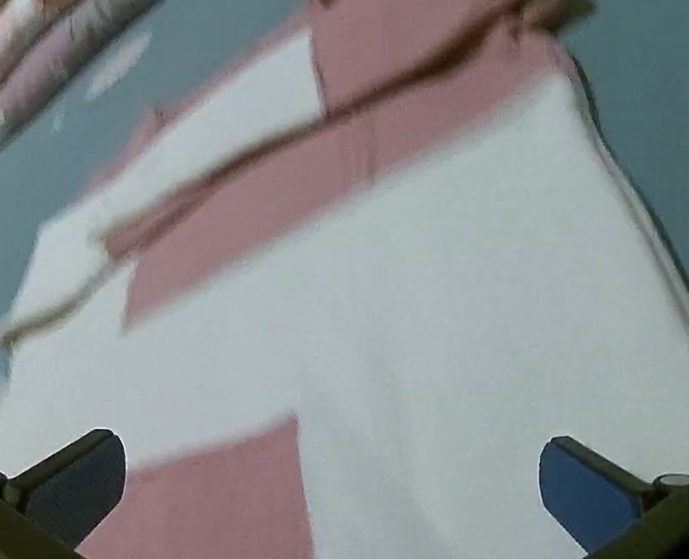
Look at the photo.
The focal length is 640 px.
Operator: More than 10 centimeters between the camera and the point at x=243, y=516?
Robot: yes
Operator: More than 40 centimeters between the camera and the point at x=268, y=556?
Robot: no
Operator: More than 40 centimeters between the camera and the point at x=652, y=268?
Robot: no
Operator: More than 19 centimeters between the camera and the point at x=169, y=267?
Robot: yes
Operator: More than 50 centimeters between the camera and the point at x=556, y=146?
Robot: no
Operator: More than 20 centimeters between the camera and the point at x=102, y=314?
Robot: yes
